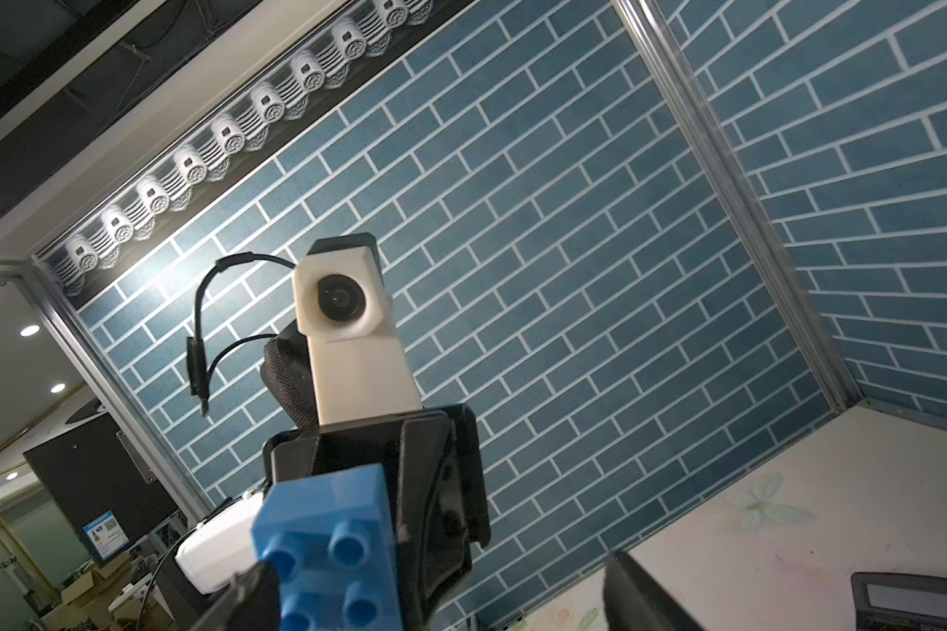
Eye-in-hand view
Prompt: Before grasping the blue lego brick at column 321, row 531, what lateral and vertical alignment move is needed in cm?
Response: 2.7 left, then 0.5 up

Prompt: How far away does the blue lego brick sit from the point where this was shot in cm?
Response: 9.9

